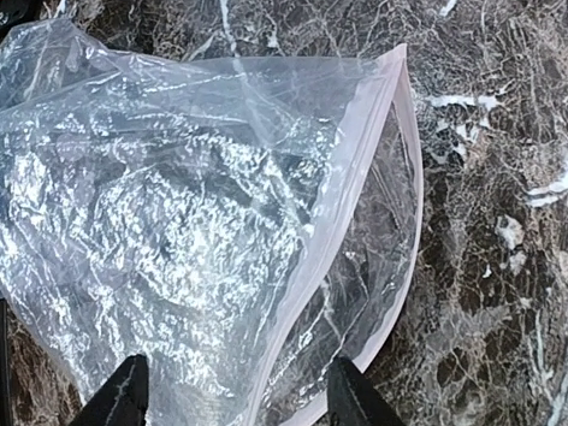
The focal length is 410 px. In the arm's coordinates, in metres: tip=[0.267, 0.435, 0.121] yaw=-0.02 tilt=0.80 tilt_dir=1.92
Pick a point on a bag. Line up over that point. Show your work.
Bag: at (155, 208)
Spot straight below the gripper: (314, 331)
Error right in the picture ~ -0.058 m
Error up in the picture ~ 0.056 m
Picture right, in the arm's axes = (cos(yaw), sin(yaw)) = (cos(-0.02), sin(-0.02)) = (1.000, -0.020)
Picture up, in the arm's axes = (-sin(yaw), cos(yaw)) = (0.020, 1.000)
Move = error right * picture right + error up * picture up = -0.058 * (1.000, -0.020) + 0.056 * (0.020, 1.000) = (-0.057, 0.057) m
New position = tip + move = (0.267, 0.435) + (-0.057, 0.057) = (0.210, 0.492) m
Length of the move = sqrt((-0.057)**2 + 0.057**2) = 0.081 m
Already lined up (within 0.02 m)? 0.081 >= 0.02, so no
